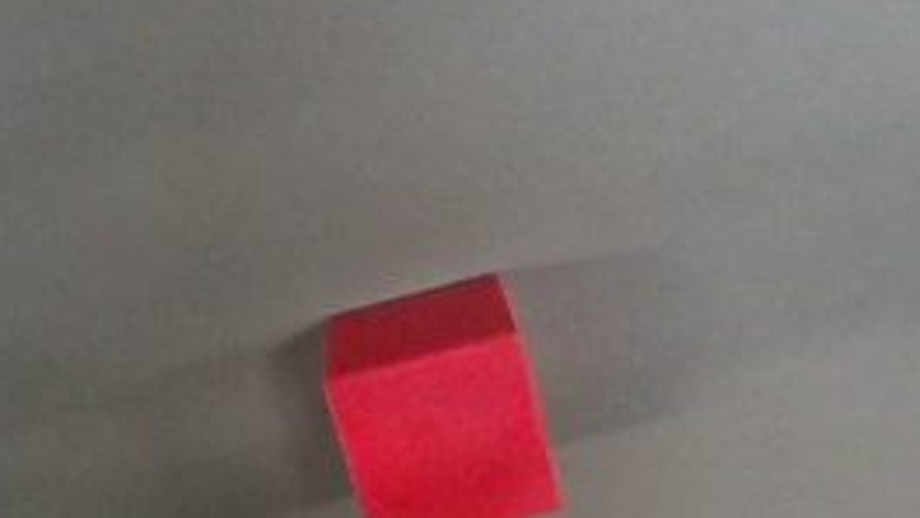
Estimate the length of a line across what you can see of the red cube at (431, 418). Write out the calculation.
Actual size ≈ 3.6 cm
Endpoints: (340, 443), (536, 391)
Size in the image = sqrt((536 - 340)^2 + (443 - 391)^2) = 203 px
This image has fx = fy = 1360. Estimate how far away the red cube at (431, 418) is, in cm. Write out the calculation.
Distance from the camera = focal length * actual size / size in the image = 1360 * 3.6 / 203 = 24.1 cm
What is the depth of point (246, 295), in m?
0.268
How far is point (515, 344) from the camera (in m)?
0.237
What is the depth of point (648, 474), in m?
0.280
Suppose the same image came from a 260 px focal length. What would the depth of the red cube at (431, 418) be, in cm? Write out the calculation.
Distance from the camera = focal length * actual size / size in the image = 260 * 3.6 / 203 = 4.6 cm
